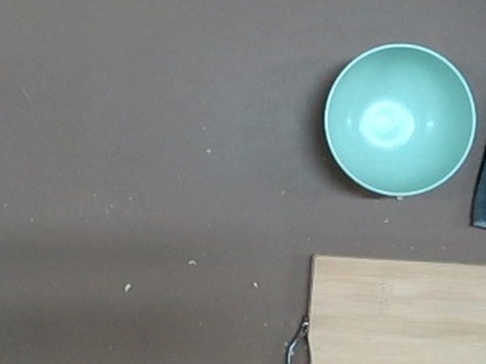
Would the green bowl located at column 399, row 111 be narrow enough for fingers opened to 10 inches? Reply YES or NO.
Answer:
YES
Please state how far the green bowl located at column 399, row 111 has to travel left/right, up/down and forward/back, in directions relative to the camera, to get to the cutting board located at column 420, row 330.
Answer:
Right 0.9 inches, down 8.1 inches, forward 0.3 inches
